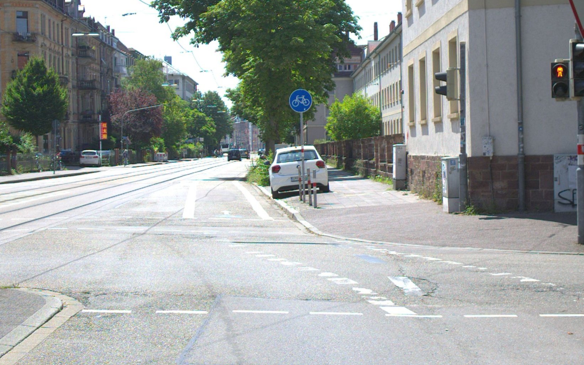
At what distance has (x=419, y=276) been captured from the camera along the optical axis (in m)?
14.2

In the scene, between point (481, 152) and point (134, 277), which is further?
point (481, 152)

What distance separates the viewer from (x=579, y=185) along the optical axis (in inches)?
880

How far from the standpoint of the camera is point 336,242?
796 inches

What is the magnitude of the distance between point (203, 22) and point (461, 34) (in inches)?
1572

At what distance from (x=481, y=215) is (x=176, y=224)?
235 inches

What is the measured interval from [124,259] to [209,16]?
147 ft

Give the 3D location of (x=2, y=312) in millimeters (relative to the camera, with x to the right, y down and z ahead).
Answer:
(-2575, 1145, 10818)

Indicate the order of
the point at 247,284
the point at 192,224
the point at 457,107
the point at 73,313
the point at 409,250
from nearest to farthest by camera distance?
the point at 73,313 < the point at 247,284 < the point at 409,250 < the point at 192,224 < the point at 457,107

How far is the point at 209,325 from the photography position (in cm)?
1055

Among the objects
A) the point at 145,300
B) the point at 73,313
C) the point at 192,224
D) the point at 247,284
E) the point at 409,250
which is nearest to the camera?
the point at 73,313

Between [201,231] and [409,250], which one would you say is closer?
[409,250]

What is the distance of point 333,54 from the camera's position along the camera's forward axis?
5306cm

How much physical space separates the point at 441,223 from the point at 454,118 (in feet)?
17.1

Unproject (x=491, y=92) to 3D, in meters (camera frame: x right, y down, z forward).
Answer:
(3.78, -1.69, 23.18)

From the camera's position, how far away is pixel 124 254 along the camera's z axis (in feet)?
56.7

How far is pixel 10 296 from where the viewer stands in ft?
38.4

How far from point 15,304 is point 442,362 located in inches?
172

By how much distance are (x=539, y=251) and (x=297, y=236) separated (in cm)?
489

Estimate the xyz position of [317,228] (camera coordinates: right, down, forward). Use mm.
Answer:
(506, 895, 24076)

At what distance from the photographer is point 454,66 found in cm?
2690

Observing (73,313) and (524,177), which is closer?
(73,313)

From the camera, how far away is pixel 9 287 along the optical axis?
41.9ft
